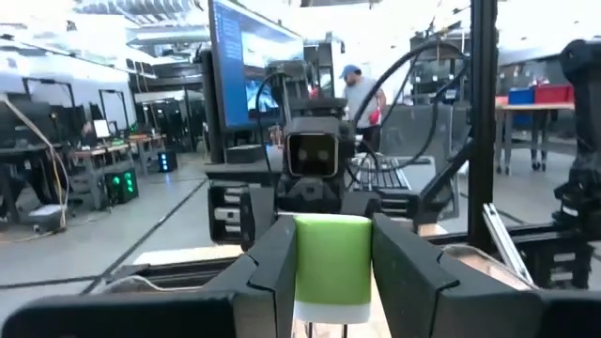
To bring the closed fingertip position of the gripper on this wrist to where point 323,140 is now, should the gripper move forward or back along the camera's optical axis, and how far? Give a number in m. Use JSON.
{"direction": "forward", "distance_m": 0.156}

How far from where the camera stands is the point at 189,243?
9.625 ft

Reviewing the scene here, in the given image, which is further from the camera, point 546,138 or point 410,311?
point 546,138

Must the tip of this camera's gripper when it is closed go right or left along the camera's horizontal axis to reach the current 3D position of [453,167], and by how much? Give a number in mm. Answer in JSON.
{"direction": "right", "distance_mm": 279}

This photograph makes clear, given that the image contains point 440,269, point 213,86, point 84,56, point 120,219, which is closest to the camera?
point 440,269

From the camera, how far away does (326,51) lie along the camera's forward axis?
4.784 meters

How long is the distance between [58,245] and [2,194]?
1.207 m

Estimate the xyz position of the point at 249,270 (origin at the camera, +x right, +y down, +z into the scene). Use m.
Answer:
(-0.012, 0.022, 0.067)

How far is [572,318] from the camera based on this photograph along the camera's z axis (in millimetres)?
35

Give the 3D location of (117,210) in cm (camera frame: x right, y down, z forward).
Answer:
(-257.3, 54.0, 419.5)

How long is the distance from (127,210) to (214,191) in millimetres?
4562

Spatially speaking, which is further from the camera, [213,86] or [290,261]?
[213,86]

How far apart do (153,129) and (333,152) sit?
593.0cm

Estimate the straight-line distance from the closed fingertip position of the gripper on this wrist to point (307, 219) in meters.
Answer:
0.014

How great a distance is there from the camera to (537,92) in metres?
3.633

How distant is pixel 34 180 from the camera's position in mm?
3808

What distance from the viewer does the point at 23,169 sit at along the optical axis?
372.7 centimetres

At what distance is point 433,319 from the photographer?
0.062 metres

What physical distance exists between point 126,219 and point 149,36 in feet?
11.263

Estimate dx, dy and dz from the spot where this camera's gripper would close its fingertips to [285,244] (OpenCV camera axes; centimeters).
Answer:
(-1.5, 0.0, -2.9)

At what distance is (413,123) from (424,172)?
2.394 meters

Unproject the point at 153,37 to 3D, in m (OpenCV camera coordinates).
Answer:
(-2.664, -2.405, 5.376)

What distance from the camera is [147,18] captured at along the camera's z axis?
17.453 feet

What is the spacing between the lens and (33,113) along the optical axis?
146.29 inches

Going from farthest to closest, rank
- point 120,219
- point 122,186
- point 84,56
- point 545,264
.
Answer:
1. point 84,56
2. point 122,186
3. point 120,219
4. point 545,264

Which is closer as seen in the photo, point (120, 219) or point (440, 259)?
point (440, 259)

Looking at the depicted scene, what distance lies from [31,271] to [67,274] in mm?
402
